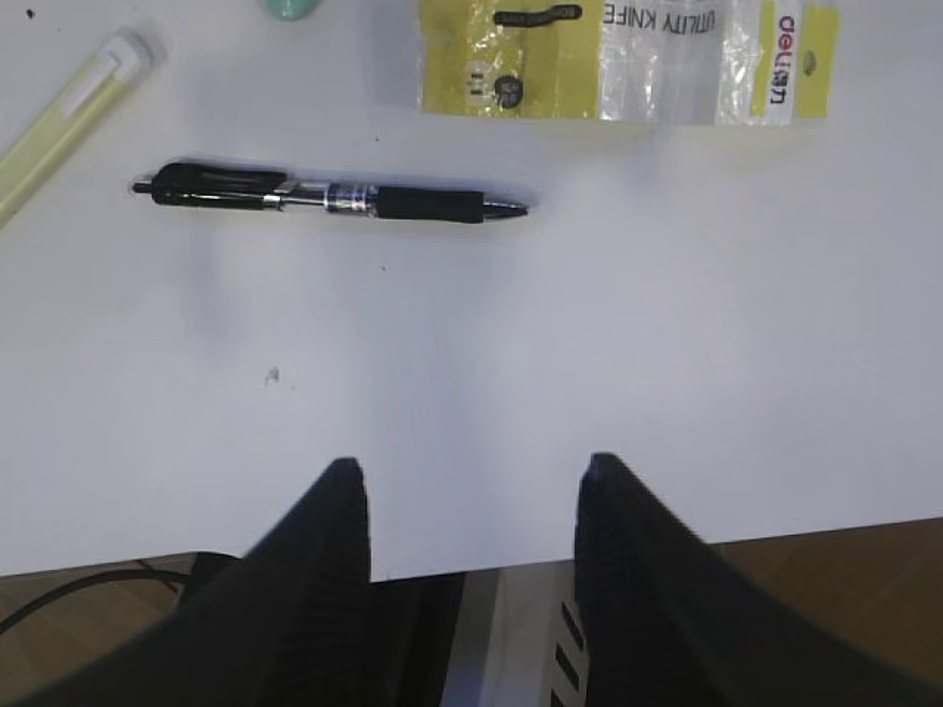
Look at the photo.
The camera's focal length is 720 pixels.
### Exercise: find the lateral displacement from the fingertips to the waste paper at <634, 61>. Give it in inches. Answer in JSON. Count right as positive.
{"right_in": 2.2}

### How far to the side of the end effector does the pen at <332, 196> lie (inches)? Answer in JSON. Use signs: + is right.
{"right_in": -1.8}

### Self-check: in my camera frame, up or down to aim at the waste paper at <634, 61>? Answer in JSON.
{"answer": "up"}

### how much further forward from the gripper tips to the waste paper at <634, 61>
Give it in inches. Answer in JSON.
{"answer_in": 5.8}

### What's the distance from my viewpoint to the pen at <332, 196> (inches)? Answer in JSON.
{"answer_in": 10.2}

